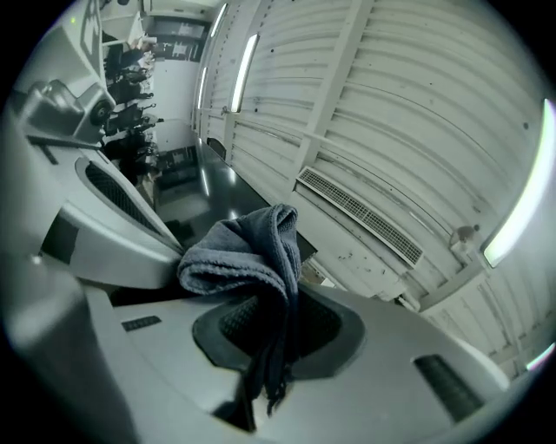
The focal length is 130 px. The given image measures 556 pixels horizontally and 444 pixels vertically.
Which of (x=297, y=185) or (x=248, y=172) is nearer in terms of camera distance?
(x=297, y=185)

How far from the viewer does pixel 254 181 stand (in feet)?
7.460

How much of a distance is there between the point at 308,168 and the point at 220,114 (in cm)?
312.4

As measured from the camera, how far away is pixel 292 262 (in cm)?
9.5

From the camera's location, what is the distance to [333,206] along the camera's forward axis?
1087 mm

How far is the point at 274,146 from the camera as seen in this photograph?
1.719 m

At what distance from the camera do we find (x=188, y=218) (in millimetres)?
139

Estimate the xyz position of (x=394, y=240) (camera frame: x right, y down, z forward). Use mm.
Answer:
(832, 161, 777)

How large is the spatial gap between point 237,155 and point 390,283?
303.8 cm

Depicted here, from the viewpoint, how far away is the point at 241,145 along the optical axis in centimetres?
227.4

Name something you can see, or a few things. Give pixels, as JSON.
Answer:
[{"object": "grey-blue cloth", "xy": [248, 252]}]

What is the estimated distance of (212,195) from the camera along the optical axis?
179 mm

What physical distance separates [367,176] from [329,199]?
0.434 m

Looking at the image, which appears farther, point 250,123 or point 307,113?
point 250,123

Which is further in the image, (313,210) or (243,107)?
(243,107)

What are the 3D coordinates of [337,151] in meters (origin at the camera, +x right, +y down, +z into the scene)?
(0.554, -0.668, 1.151)

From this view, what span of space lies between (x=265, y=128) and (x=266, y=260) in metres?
2.163

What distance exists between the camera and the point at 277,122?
128.6 centimetres
